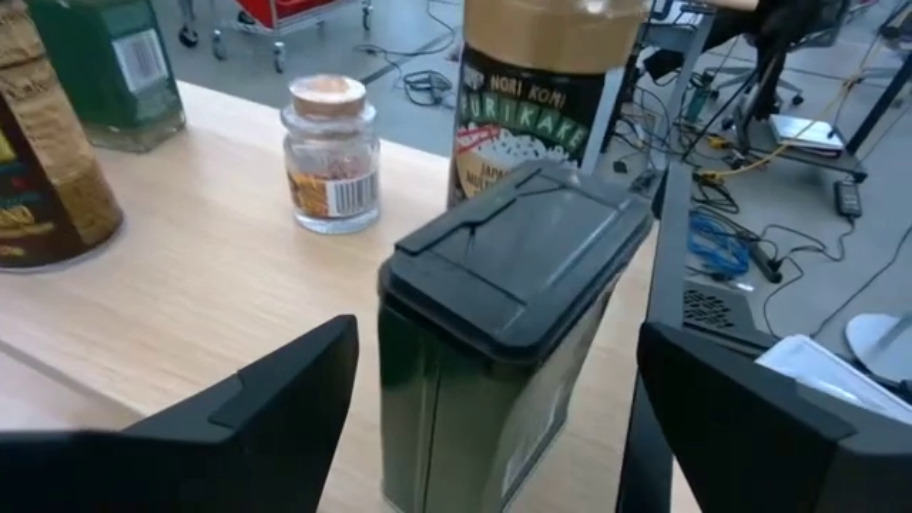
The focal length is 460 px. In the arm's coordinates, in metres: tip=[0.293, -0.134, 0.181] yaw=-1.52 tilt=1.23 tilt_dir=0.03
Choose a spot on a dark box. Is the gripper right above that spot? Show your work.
Dark box: at (506, 328)
Where the gripper would land: (502, 338)
Offset right in the image ≈ -0.004 m
Offset up in the image ≈ -0.026 m, after correcting for the viewing angle (in raw pixels, the point is above the landing spot)
Image right, in the arm's axes = (cos(yaw), sin(yaw)) = (cos(-1.52), sin(-1.52)) = (0.051, -0.999)
Image up, in the arm's axes = (-sin(yaw), cos(yaw)) = (0.999, 0.051)
Move = offset right × image right + offset up × image up = -0.004 × (0.051, -0.999) + (-0.026) × (0.999, 0.051) = (-0.026, 0.003) m
Goal = tip + move = (0.293, -0.134) + (-0.026, 0.003) = (0.267, -0.131) m
Length of the move = √((-0.026)² + 0.003²) = 0.026 m
Lined up (within 0.02 m)? 0.026 ≥ 0.02, so no
